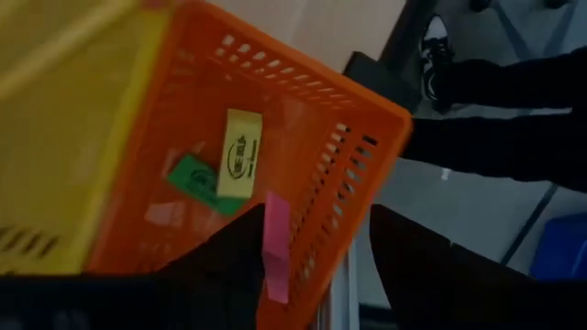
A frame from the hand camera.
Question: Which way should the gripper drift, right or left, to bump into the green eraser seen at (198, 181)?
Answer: Left

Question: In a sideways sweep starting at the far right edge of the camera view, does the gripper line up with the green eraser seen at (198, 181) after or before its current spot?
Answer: After

